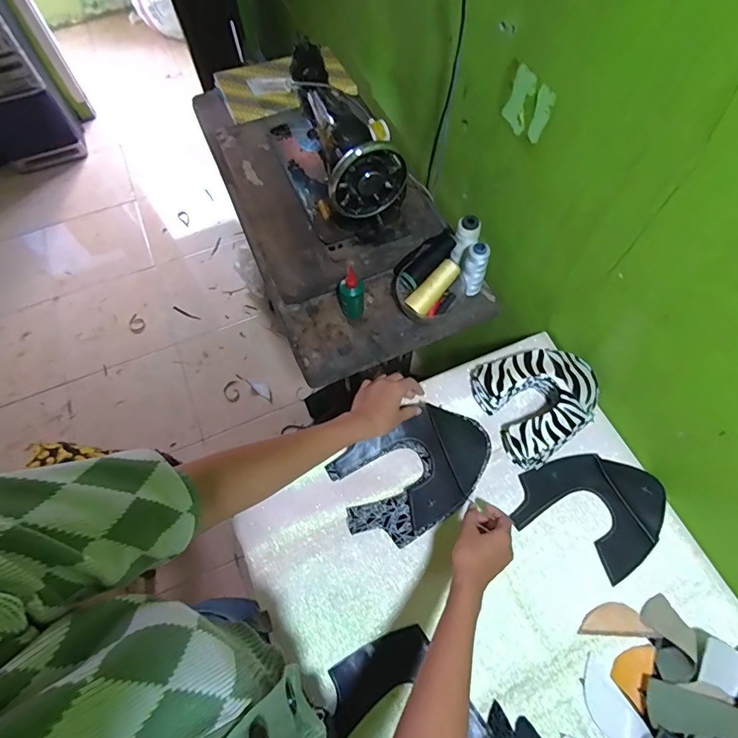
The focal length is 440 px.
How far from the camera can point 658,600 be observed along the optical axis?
0.596 metres

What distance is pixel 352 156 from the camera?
2.218ft

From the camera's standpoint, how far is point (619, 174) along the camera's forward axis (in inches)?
21.09

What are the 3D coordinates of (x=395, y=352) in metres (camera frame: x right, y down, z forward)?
(0.048, -0.030, 0.797)

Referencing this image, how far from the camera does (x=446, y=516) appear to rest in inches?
25.42

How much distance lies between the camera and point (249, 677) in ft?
0.987

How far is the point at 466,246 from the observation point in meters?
0.792

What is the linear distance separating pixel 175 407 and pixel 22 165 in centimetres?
141.7

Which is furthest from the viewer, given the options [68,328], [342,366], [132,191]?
[132,191]

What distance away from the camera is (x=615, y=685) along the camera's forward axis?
22.07 inches

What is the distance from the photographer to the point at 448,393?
0.744 meters

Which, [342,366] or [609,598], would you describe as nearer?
[609,598]

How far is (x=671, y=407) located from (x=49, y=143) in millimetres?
2503

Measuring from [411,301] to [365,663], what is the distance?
0.550 meters

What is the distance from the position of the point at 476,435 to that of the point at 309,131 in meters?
0.757

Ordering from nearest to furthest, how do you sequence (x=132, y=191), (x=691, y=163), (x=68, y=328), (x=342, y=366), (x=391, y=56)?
(x=691, y=163) → (x=342, y=366) → (x=391, y=56) → (x=68, y=328) → (x=132, y=191)

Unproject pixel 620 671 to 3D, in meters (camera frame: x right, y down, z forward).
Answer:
(0.326, 0.391, 0.568)

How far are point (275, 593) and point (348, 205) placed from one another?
622 millimetres

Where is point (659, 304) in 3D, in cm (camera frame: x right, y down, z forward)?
(36.3, -8.1, 54.9)

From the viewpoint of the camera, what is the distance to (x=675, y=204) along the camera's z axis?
0.478 m

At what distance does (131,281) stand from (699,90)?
1.855m

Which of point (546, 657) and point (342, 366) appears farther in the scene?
point (342, 366)

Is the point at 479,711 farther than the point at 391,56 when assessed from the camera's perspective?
No
